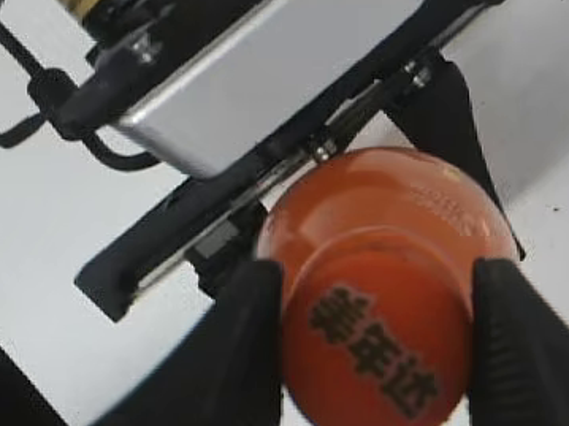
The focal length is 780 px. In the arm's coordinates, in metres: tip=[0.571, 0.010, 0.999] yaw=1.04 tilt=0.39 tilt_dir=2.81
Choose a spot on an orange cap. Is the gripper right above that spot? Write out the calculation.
Orange cap: at (371, 339)
Where the gripper would land: (379, 320)
Offset right in the image ≈ -0.001 m
Offset up in the image ≈ 0.001 m
Image right, in the arm's axes = (cos(yaw), sin(yaw)) = (cos(1.04), sin(1.04)) = (0.506, 0.862)
Image up, in the arm's axes = (-sin(yaw), cos(yaw)) = (-0.862, 0.506)
Move = offset right × image right + offset up × image up = -0.001 × (0.506, 0.862) + 0.001 × (-0.862, 0.506) = (-0.001, 0.000) m
Goal = tip + move = (0.571, 0.010) + (-0.001, 0.000) = (0.570, 0.010) m
Length of the move = √((-0.001)² + 0.000²) = 0.001 m
Lined up (within 0.02 m)? 0.001 < 0.02, so yes
